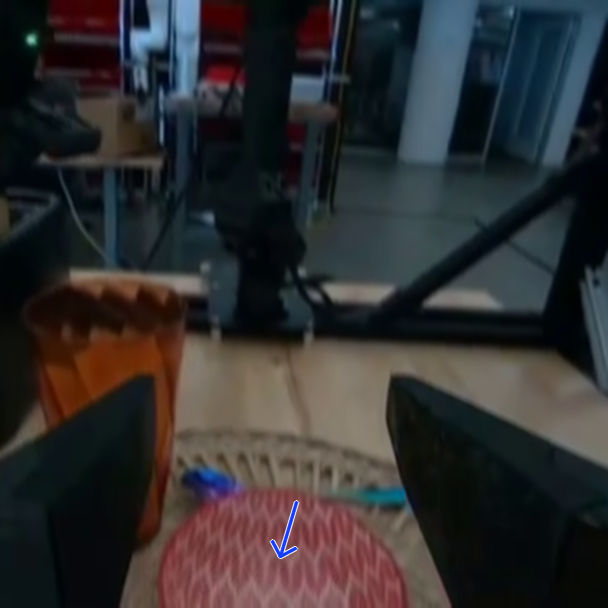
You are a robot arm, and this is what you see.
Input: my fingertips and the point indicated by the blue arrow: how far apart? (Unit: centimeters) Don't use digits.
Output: Twenty centimetres.
